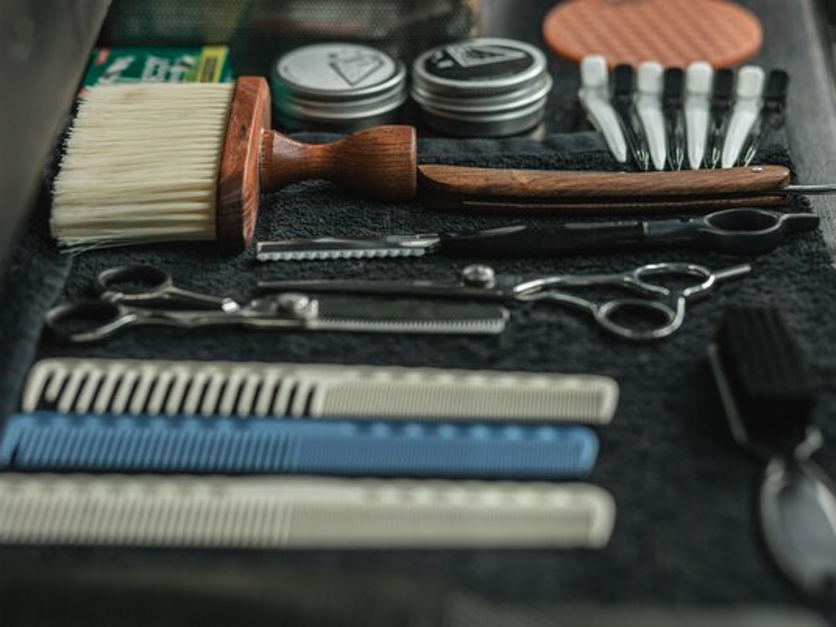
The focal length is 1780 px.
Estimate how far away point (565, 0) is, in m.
0.858
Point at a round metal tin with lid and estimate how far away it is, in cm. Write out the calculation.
Position in the image: (482, 88)
Opposite edges: (412, 88), (551, 86)
Size in the image = √((551 - 412)² + (88 - 86)²) = 139 px
True size ≈ 5.8 cm
Distance = focal length · true size / size in the image = 1780 · 5.8 / 139 = 74.3 cm
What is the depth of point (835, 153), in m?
0.734
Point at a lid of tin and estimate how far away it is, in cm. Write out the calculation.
Position in the image: (479, 69)
Opposite edges: (414, 74), (545, 64)
Size in the image = √((545 - 414)² + (74 - 64)²) = 131 px
True size ≈ 5.5 cm
Distance = focal length · true size / size in the image = 1780 · 5.5 / 131 = 74.7 cm
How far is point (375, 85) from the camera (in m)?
0.747
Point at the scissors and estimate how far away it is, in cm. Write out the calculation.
Position in the image: (556, 290)
Opposite edges: (256, 286), (747, 272)
Size in the image = √((747 - 256)² + (286 - 272)²) = 491 px
True size ≈ 17.2 cm
Distance = focal length · true size / size in the image = 1780 · 17.2 / 491 = 62.4 cm
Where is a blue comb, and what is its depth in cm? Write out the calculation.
Position in the image: (297, 445)
Opposite edges: (2, 440), (596, 454)
Size in the image = √((596 - 2)² + (454 - 440)²) = 594 px
True size ≈ 18.7 cm
Distance = focal length · true size / size in the image = 1780 · 18.7 / 594 = 56.0 cm
